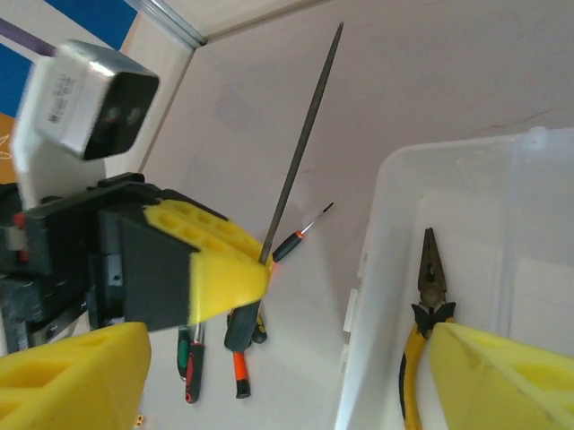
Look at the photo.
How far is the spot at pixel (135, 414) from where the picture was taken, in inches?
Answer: 3.5 in
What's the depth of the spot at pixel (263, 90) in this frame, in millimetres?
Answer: 566 mm
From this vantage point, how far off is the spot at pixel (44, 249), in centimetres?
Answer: 13.3 cm
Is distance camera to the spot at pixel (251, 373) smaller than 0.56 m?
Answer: yes
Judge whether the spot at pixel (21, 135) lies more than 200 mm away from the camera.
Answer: no
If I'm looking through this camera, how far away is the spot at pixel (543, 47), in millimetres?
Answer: 309 mm
